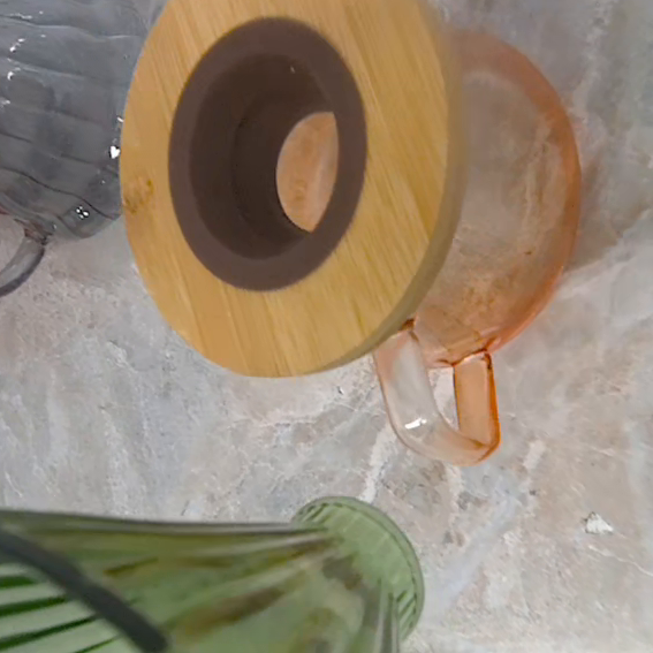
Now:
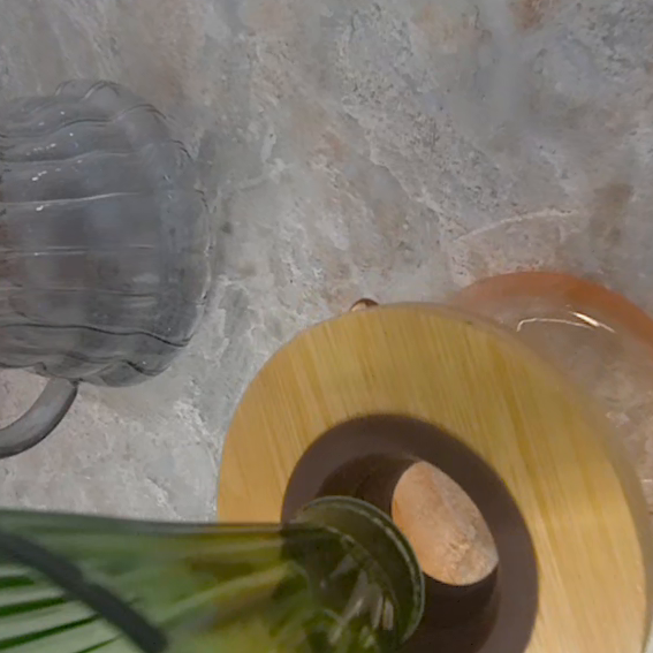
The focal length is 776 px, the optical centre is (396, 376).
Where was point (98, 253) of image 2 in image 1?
[51, 75]
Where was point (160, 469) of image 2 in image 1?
[120, 329]
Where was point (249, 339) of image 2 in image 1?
hidden
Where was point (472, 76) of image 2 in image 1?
out of view
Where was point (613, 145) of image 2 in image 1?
out of view
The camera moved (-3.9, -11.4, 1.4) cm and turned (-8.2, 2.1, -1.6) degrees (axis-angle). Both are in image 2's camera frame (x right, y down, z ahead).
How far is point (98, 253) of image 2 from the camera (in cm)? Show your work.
In image 1: (51, 75)
Lens distortion: small, but non-square pixels can throw off triangulation
Estimated depth ~ 25.8 cm
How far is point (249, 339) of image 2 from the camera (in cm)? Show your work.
In image 1: hidden, so can't triangulate
Estimated depth ~ 30.2 cm
